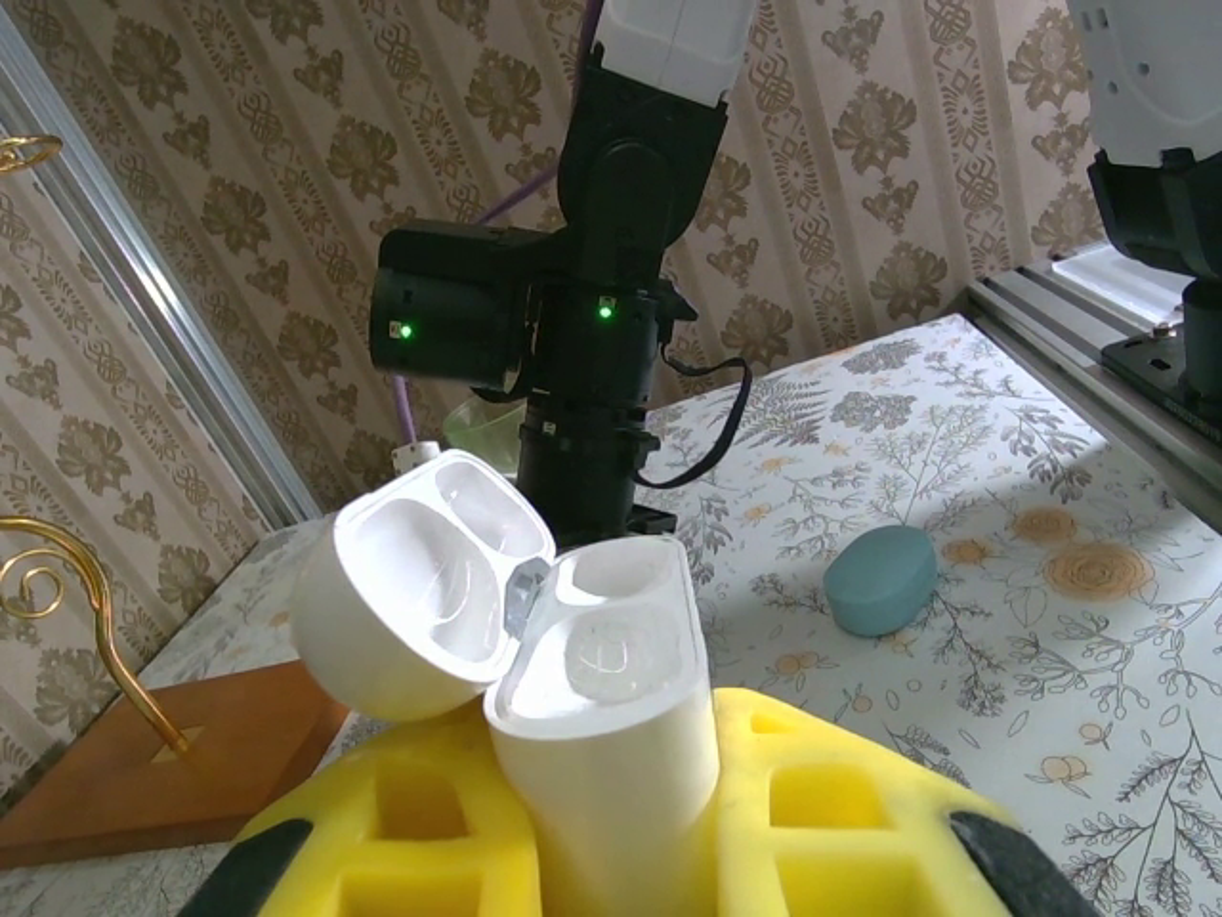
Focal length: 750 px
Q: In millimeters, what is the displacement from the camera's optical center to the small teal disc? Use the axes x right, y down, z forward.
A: (119, 55, 335)
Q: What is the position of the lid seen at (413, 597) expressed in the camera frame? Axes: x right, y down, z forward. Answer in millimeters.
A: (-19, 13, 69)
